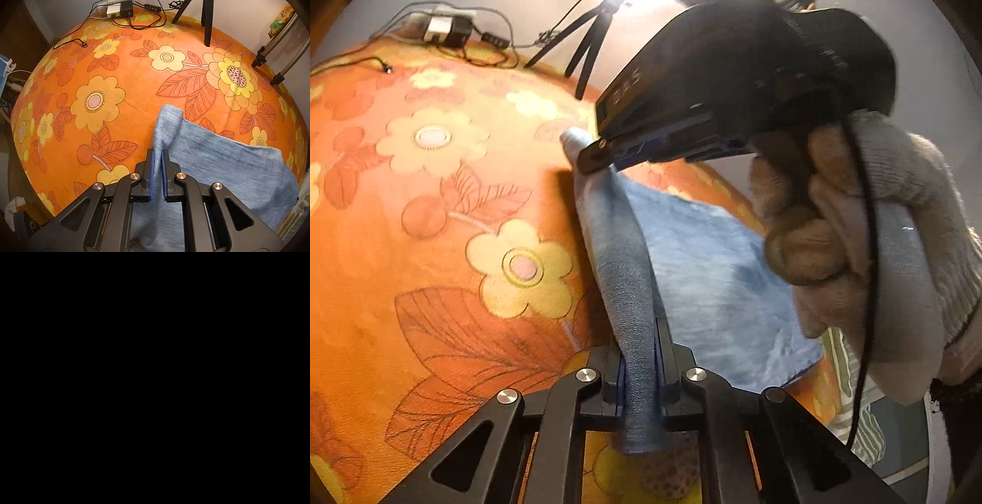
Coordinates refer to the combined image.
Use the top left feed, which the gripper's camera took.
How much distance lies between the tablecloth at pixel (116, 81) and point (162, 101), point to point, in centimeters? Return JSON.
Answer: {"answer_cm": 9.1}
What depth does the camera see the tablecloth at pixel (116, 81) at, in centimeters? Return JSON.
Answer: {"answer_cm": 19.5}
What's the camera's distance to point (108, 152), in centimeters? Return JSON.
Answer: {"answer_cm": 16.6}
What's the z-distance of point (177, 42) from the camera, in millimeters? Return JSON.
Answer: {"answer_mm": 223}
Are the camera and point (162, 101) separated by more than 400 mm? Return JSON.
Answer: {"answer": false}
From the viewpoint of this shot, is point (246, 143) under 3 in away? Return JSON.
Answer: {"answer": false}
